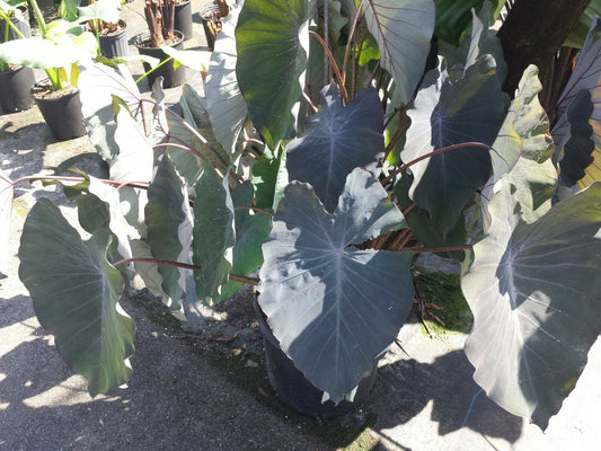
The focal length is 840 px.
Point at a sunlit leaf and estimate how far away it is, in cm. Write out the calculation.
Location: (169, 228)
Endpoints: (164, 156), (175, 308)
Apparent size = √((175 - 164)² + (308 - 156)²) = 152 px
Physical size ≈ 27.2 cm
Depth = focal length × physical size / apparent size = 840 × 27.2 / 152 = 150.3 cm
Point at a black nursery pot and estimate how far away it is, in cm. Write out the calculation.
Location: (299, 383)
Endpoints: (253, 307), (346, 413)
Apparent size = √((346 - 253)² + (413 - 307)²) = 141 px
Physical size ≈ 30.0 cm
Depth = focal length × physical size / apparent size = 840 × 30.0 / 141 = 178.7 cm
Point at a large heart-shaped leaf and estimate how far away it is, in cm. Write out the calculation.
Location: (334, 282)
Endpoints: (336, 401), (356, 169)
Apparent size = √((356 - 336)² + (401 - 169)²) = 233 px
Physical size ≈ 37.7 cm
Depth = focal length × physical size / apparent size = 840 × 37.7 / 233 = 135.9 cm
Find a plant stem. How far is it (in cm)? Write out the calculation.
Location: (433, 155)
Endpoints: (381, 182), (489, 146)
Apparent size = √((489 - 381)² + (182 - 146)²) = 114 px
Physical size ≈ 20.8 cm
Depth = focal length × physical size / apparent size = 840 × 20.8 / 114 = 153.3 cm
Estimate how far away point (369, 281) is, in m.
1.36
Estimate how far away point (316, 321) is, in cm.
133.0
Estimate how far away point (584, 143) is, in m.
1.56
